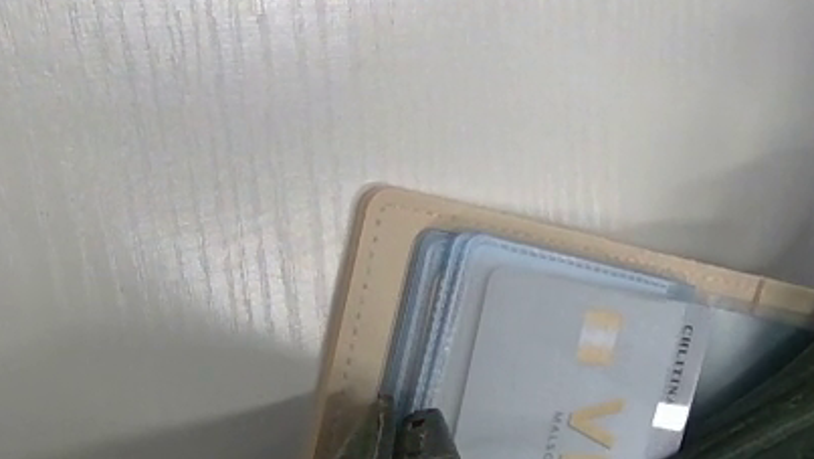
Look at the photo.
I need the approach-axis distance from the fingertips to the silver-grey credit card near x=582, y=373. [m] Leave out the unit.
0.019
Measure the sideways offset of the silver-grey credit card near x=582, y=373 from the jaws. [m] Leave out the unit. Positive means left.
-0.035
